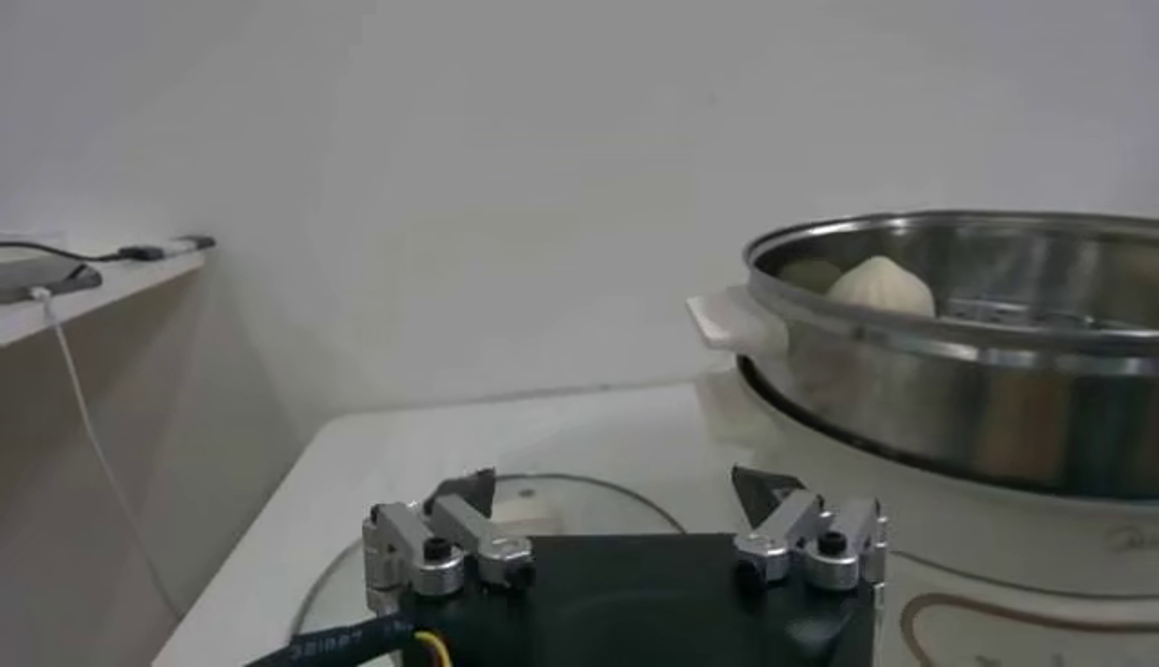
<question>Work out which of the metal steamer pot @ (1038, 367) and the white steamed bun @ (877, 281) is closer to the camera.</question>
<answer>The metal steamer pot</answer>
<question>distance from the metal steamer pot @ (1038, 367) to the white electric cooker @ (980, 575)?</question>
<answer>4.3 in</answer>
